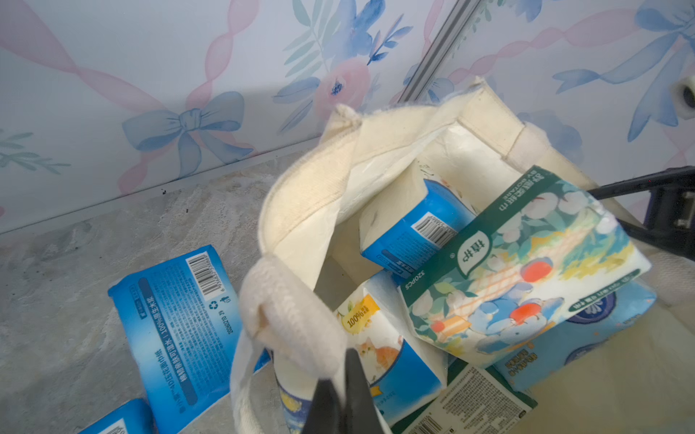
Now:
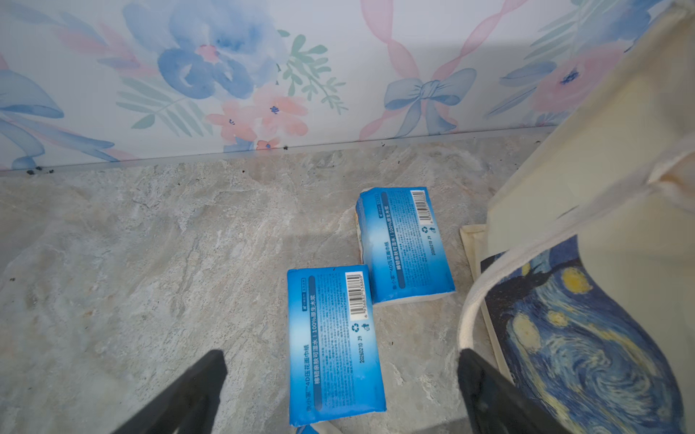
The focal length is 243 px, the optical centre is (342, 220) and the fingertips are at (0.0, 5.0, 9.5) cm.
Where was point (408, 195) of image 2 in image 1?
[183, 267]
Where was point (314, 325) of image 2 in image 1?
out of view
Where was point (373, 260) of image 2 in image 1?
[146, 385]
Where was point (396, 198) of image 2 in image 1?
[164, 278]
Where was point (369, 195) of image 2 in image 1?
[122, 290]
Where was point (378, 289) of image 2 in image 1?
[159, 425]
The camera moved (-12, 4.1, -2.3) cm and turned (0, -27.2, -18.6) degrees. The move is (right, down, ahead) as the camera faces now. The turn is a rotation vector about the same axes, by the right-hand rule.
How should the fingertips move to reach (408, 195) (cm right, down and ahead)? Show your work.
Same point in image 1: (183, 267)
Lens distortion: small
With the camera's turn undone = (183, 267) rotated by (0, 27.2, 18.6) degrees = (310, 232)
Parallax in x = 310 - 408 = -98 px
Pixels from centre = 310 - 342 = -32 px
Depth = (focal length · move right - pixels from centre · move ahead) / parallax = (243 · (-12) - (-32) · (-2.3)) / (-98) = (-2916 - 73.6) / (-98) = -2989.6 / (-98) = 30.5 cm
Right of the camera = (x - centre x) · depth / focal length = (408 - 342) · 30.5 / 243 = 8.3 cm
Down from the camera = (y - centre y) · depth / focal length = (195 - 220) · 30.5 / 243 = -3.1 cm
From the fingertips = (right, down, depth) - fingertips = (8.3, -3.1, 30.5) - (0.0, 5.0, 9.5) = (8.3, -8.1, 21.0) cm
Between the fingers? no
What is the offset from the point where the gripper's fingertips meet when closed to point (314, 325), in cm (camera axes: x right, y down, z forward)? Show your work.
Same point in image 1: out of view, so can't triangulate
Estimated depth ≈ 23.9 cm
Right of the camera ≈ -2.7 cm
Down from the camera ≈ 9.6 cm
From the fingertips = (right, down, depth) - fingertips = (-2.7, 9.6, 23.9) - (0.0, 5.0, 9.5) = (-2.7, 4.6, 14.4) cm
Between the fingers? no
